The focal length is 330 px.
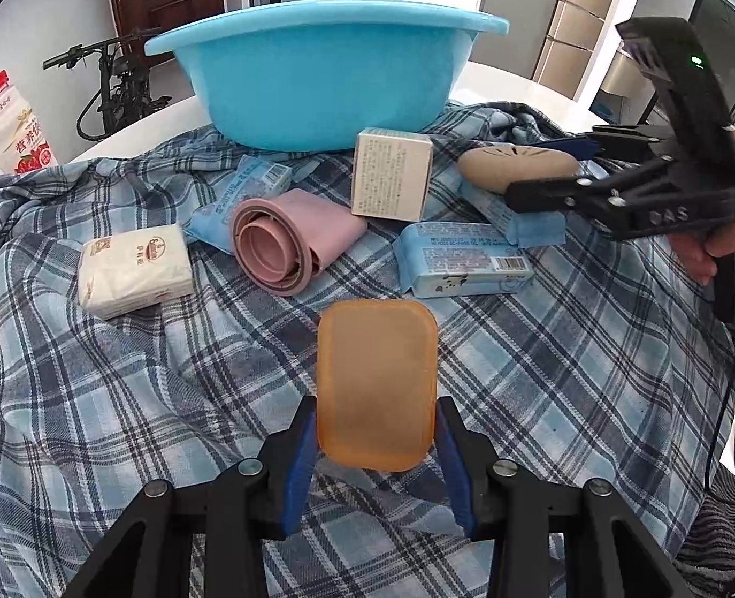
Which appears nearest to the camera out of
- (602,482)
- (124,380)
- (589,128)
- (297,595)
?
(602,482)

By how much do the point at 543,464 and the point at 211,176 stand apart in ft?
1.035

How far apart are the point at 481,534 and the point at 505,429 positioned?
10.5 centimetres

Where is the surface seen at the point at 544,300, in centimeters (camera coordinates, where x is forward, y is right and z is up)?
(19.6, 11.7, 0.1)

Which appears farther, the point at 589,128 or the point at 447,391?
the point at 589,128

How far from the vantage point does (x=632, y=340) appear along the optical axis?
18.5 cm

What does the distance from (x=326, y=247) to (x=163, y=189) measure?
0.170 meters

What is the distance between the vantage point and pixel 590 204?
12.5cm

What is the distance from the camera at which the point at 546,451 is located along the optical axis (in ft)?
0.479

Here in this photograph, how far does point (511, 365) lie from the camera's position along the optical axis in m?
0.172

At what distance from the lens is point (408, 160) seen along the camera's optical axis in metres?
0.173

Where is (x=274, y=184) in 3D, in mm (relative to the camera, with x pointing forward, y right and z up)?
(205, -62, 77)

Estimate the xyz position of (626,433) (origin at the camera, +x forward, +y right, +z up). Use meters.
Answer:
(0.149, 0.167, -0.084)

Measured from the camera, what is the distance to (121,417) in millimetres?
128

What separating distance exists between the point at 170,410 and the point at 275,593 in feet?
0.328

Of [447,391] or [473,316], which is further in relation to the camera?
[473,316]

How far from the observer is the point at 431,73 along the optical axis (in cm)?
18.5

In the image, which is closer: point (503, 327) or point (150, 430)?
point (150, 430)

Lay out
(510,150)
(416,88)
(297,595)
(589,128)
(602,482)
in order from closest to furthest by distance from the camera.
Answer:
(602,482) → (297,595) → (510,150) → (416,88) → (589,128)

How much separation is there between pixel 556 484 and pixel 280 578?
12.9 cm

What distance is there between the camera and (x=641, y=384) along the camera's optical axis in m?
0.165

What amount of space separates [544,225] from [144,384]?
23.3cm

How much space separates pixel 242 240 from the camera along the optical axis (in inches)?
6.67
